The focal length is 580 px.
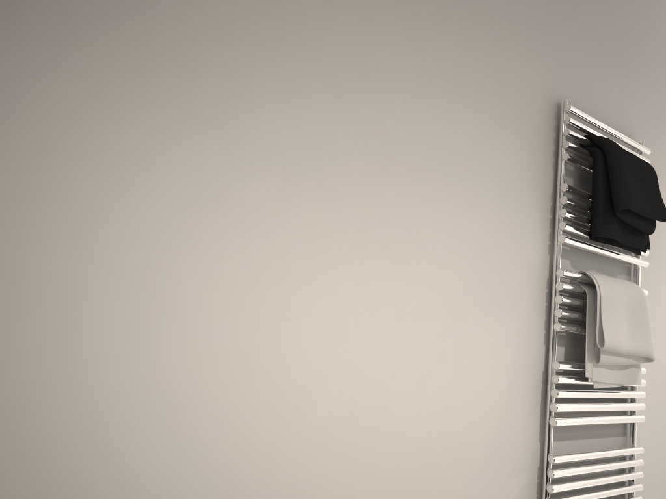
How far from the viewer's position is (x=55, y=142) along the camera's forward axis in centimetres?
80

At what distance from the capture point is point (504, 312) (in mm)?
1397

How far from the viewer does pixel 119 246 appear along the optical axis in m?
0.85

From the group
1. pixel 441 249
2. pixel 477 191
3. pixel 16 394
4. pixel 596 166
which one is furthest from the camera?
pixel 596 166

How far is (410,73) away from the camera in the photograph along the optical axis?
4.08 feet

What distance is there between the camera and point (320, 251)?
3.51 ft

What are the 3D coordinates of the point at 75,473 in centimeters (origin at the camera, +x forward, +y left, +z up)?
(79, 35, -33)

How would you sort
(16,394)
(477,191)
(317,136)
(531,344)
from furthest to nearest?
(531,344), (477,191), (317,136), (16,394)

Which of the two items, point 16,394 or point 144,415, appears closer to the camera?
point 16,394

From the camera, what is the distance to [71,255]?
0.81m

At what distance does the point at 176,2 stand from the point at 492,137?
0.81 metres

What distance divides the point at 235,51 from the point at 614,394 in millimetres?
1368

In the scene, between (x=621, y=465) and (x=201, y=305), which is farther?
(x=621, y=465)

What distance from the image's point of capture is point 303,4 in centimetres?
108

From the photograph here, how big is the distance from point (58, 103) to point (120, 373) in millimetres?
395

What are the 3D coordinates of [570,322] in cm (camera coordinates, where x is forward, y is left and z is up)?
(157, -65, -25)

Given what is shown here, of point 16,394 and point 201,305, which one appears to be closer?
point 16,394

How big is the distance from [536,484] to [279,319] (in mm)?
879

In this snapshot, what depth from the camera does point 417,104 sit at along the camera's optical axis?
49.3 inches

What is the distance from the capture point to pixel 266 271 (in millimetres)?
998

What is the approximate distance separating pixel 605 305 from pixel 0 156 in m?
1.41

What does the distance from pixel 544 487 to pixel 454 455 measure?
34 centimetres

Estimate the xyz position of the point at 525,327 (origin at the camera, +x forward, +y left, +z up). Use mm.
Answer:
(1446, -484, -244)
